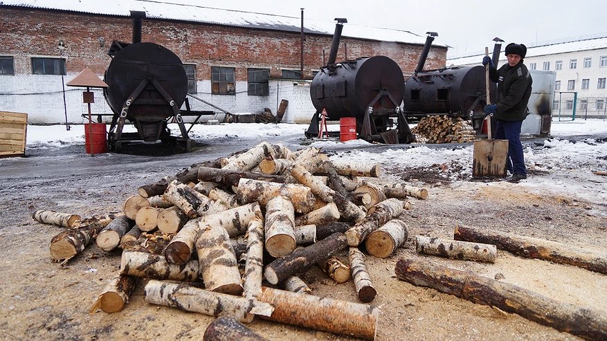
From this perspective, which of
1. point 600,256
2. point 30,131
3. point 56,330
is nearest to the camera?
point 56,330

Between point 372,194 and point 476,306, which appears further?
point 372,194

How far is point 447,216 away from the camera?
4.54 m

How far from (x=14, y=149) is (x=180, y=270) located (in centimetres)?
1008

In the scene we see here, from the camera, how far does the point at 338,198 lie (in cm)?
383

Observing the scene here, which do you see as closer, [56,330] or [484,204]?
[56,330]

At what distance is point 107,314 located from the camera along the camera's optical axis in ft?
8.05

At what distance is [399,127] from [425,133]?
2.30 metres

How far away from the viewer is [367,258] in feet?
10.9

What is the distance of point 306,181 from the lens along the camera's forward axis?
13.3ft

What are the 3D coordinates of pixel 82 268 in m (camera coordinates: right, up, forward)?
(-1.77, -0.78, 3.13)

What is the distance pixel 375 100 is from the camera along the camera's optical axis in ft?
40.8

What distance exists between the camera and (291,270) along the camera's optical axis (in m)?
2.66

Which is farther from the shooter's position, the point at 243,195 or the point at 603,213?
the point at 603,213

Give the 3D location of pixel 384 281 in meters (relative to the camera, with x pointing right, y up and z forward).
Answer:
(0.59, -0.82, 2.87)

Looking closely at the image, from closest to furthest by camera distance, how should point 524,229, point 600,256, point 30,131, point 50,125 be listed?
point 600,256 → point 524,229 → point 30,131 → point 50,125

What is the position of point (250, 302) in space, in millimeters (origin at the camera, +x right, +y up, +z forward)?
(-308, -764, 2262)

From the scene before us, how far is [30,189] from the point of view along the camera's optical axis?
623 centimetres

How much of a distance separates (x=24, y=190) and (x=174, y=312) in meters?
5.24

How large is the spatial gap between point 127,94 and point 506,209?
31.6 ft

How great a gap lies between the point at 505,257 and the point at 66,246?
3.64m

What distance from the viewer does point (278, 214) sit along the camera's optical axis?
3.11 metres

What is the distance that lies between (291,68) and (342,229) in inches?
903
